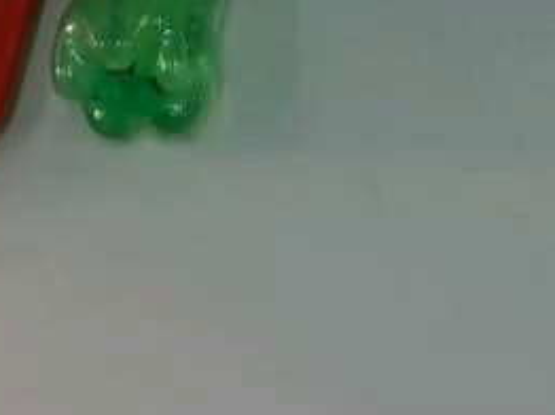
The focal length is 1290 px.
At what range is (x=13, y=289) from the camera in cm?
48.1

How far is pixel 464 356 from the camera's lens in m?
0.440

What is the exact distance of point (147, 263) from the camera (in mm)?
482

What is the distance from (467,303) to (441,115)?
0.093 metres

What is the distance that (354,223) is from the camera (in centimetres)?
48.3

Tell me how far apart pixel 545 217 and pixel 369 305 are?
0.076 metres

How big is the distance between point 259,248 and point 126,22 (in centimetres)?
10.2

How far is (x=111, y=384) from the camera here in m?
0.451

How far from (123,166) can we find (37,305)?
69 mm

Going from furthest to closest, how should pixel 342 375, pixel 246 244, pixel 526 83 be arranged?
pixel 526 83 > pixel 246 244 > pixel 342 375

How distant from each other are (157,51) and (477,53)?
13.4 centimetres

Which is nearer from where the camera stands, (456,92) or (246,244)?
(246,244)

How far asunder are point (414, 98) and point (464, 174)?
0.151 ft

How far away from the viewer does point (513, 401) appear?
0.427 meters

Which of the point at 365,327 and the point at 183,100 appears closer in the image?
the point at 365,327

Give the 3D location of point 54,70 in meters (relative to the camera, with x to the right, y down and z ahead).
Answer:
(-0.085, -0.053, 0.509)

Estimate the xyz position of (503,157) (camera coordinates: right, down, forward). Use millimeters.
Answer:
(87, -19, 495)

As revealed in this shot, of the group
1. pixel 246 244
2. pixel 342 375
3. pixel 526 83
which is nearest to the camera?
pixel 342 375

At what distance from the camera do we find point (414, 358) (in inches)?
17.41

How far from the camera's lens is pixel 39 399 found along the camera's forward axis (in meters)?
0.451

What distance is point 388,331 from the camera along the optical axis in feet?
1.478

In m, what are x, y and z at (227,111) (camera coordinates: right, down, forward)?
(-0.020, -0.039, 0.527)

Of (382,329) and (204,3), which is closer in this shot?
(382,329)
